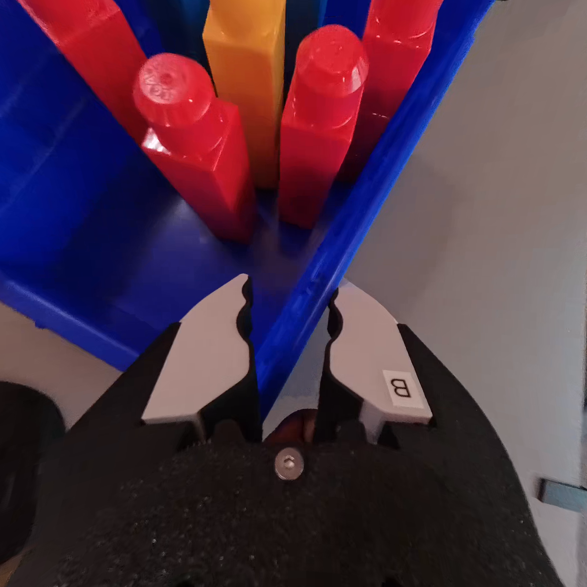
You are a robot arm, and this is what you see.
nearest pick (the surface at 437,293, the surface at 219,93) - the surface at 219,93
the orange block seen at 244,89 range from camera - 4.8 in
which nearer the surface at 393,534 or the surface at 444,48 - the surface at 393,534
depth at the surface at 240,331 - 3.9 in
